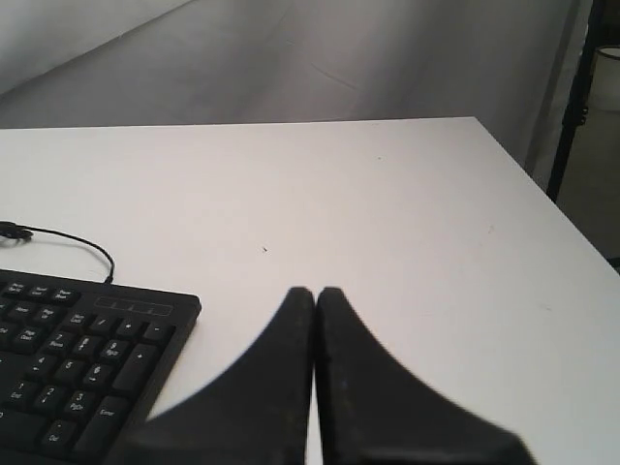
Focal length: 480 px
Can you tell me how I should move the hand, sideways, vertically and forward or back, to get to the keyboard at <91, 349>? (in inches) 5.6 inches left, 4.8 inches down, 6.6 inches forward
